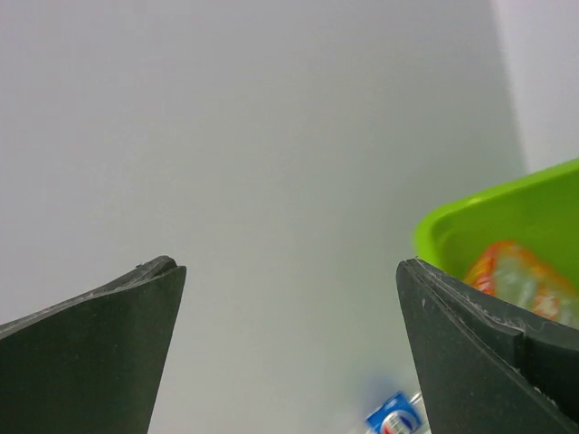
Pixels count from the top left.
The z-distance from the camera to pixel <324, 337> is 56 cm.
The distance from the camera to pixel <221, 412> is 56 cm.
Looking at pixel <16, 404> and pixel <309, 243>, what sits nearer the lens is pixel <16, 404>.
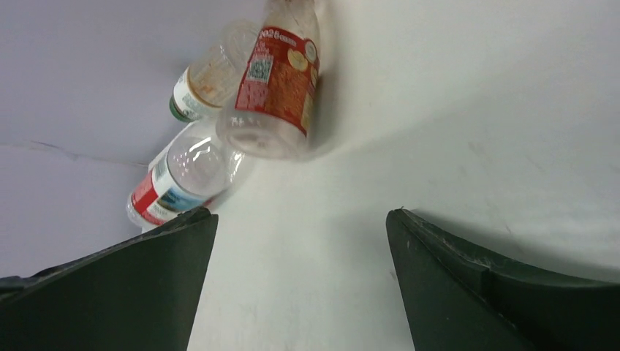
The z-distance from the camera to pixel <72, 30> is 29 cm.
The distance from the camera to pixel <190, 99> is 31 cm.
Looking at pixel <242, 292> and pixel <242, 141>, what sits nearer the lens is pixel <242, 141>.
